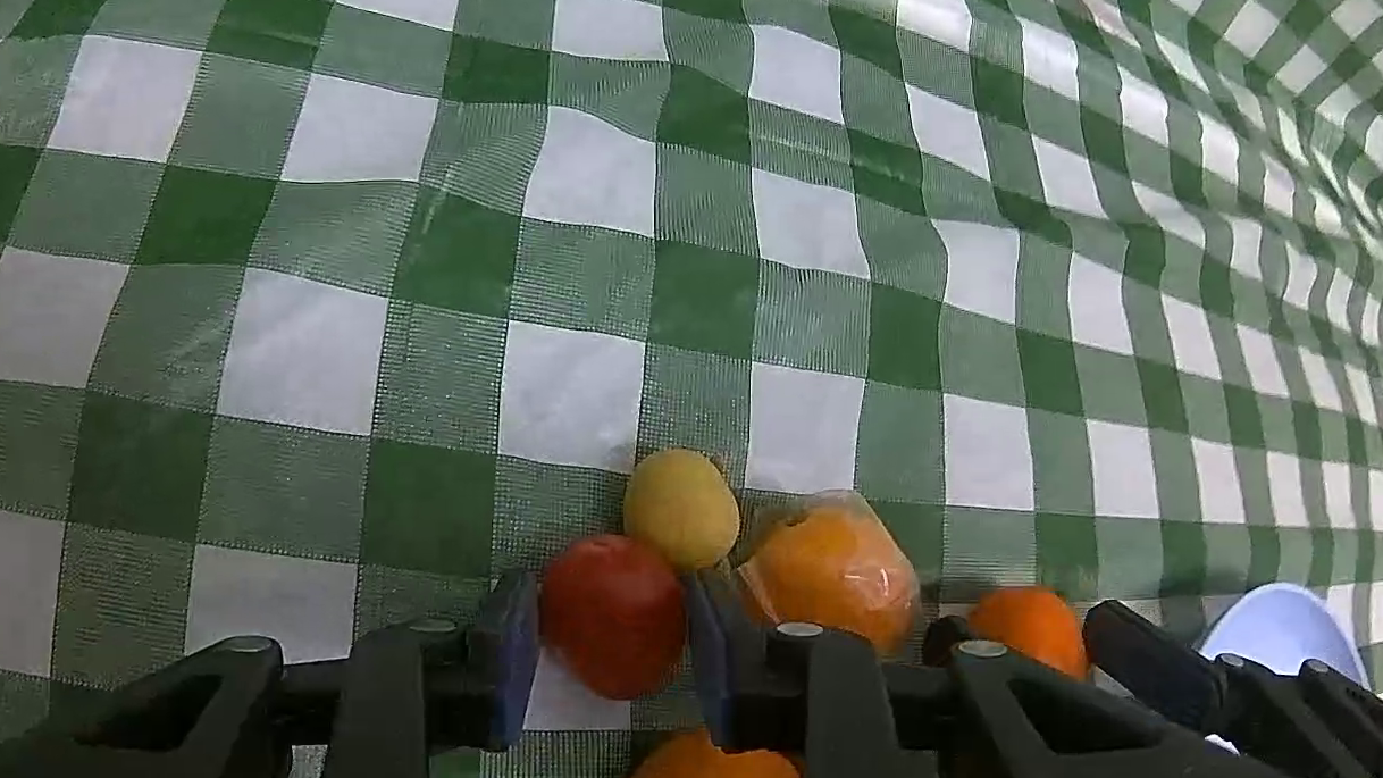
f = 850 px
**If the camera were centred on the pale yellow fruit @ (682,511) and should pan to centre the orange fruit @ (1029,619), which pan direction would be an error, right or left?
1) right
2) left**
2

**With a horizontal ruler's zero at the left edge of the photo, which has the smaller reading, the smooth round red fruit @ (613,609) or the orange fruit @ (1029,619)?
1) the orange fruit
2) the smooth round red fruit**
2

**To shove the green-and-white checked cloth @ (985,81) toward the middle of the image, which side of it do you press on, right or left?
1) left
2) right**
2

